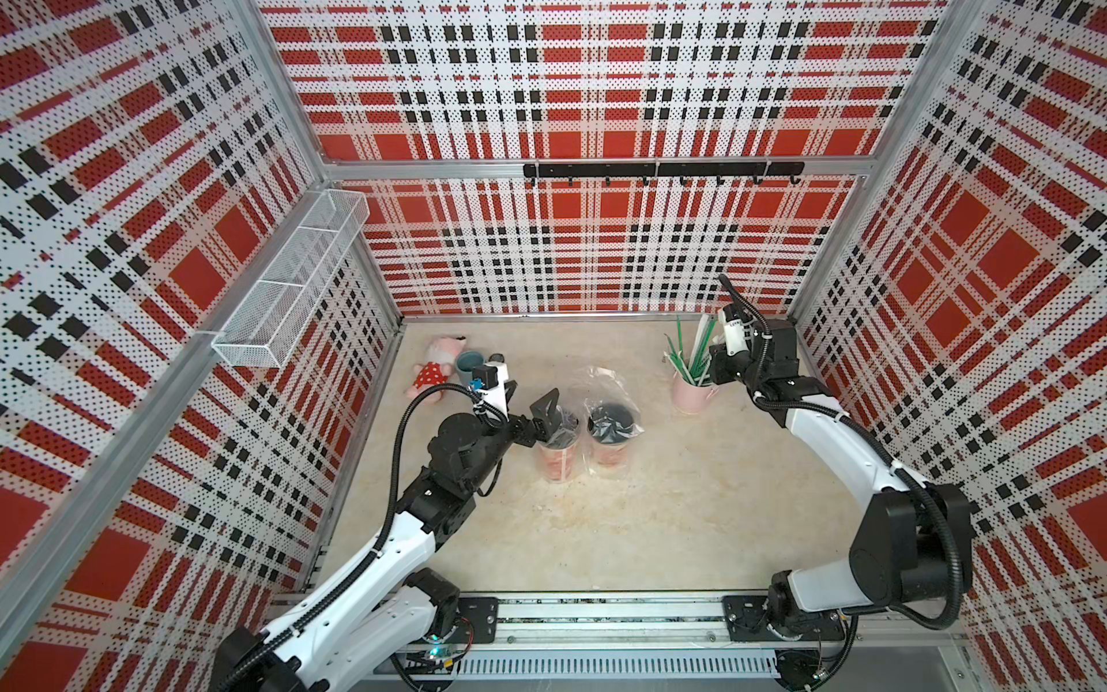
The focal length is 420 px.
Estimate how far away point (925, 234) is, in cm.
80.9
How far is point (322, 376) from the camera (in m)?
0.94
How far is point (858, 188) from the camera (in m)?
0.95
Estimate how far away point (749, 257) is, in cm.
113.4
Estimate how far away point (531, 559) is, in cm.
82.8
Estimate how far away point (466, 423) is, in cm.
56.7
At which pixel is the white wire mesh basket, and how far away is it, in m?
(290, 279), 0.775 m
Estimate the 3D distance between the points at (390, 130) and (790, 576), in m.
1.09
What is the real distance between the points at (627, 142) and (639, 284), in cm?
41.9
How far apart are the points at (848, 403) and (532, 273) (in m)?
0.88
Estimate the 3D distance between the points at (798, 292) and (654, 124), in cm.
65.2
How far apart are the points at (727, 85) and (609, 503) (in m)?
0.86
